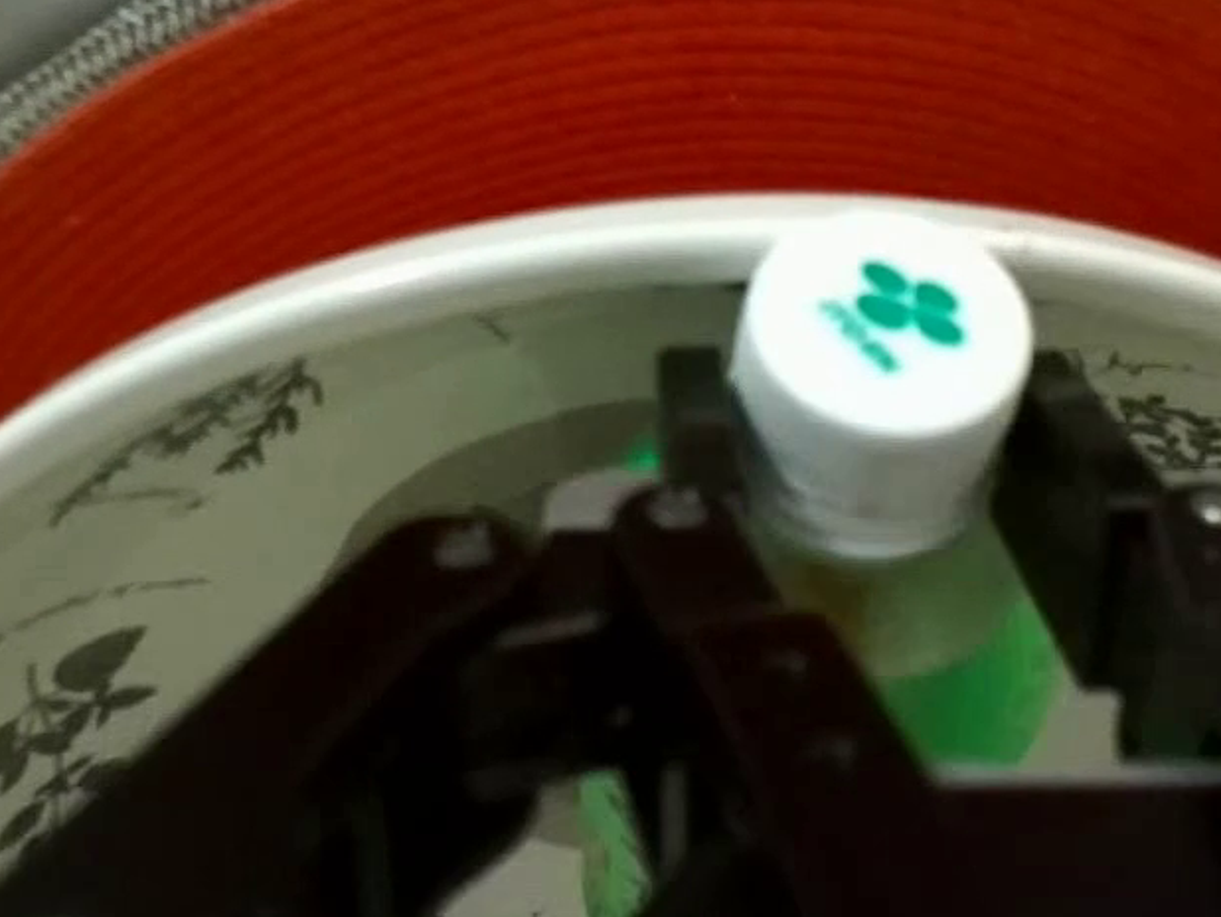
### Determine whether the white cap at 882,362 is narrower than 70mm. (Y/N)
Y.

